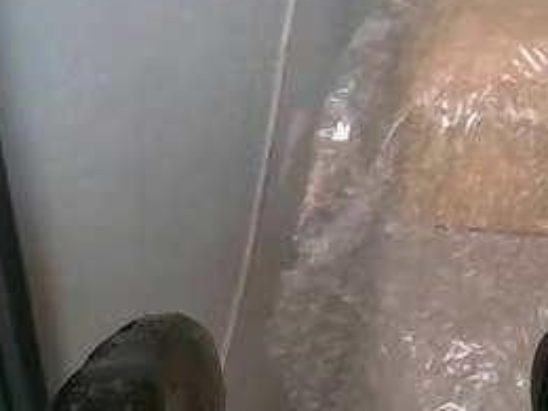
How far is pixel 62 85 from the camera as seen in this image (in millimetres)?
779

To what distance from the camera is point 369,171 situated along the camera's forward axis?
0.23m

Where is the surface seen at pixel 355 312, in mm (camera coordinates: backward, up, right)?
(-246, -31, 24)

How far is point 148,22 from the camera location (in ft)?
2.43

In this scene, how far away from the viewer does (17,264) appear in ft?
2.85

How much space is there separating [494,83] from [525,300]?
0.06 meters

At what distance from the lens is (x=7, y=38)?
2.484 feet

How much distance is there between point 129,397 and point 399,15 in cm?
17.6

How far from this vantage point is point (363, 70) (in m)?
0.23

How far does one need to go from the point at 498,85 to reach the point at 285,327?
3.95 inches

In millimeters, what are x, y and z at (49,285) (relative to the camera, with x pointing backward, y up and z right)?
(-893, -84, -231)

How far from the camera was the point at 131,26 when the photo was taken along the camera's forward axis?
2.442 ft

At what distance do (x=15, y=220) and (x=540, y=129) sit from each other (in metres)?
0.72

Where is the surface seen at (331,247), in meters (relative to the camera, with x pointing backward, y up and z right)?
(-0.240, -0.012, 0.016)

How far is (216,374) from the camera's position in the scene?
0.337ft

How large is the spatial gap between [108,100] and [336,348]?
567 millimetres

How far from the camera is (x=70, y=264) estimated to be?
881 mm
